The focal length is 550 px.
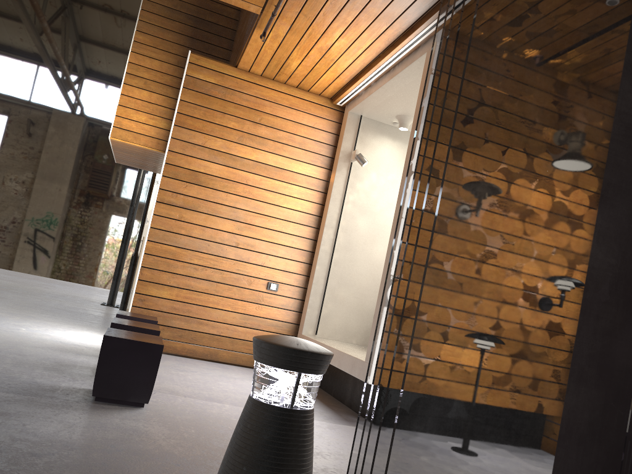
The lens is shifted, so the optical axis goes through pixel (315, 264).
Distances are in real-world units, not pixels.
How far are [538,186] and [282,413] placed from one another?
99cm

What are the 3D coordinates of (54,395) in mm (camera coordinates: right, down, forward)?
(-1492, 748, 3121)

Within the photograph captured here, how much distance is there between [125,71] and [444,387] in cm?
632

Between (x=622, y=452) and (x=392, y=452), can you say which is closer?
(x=392, y=452)

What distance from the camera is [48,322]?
19.9ft

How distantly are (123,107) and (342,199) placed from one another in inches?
114

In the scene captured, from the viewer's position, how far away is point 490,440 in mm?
1440

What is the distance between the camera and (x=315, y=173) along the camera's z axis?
19.7ft

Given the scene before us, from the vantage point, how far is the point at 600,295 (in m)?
1.55

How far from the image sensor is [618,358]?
61.8 inches

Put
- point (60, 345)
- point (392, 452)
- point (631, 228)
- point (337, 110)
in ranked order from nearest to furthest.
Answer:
point (392, 452) < point (631, 228) < point (60, 345) < point (337, 110)

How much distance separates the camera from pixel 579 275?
1.53 m

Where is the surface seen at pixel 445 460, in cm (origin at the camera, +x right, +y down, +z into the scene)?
(33, 50, 140)

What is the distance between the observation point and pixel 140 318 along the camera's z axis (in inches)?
182

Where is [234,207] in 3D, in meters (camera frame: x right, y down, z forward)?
(-0.85, -0.60, 5.75)

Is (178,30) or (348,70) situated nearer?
(348,70)

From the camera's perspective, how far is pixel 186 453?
258 cm

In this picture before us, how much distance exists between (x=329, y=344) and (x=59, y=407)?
8.71 feet

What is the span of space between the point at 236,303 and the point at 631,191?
4544 millimetres

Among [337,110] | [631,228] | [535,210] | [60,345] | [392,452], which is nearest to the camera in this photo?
[392,452]

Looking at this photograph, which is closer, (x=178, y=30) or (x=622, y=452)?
(x=622, y=452)

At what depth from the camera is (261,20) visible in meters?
4.63

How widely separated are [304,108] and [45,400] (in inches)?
161
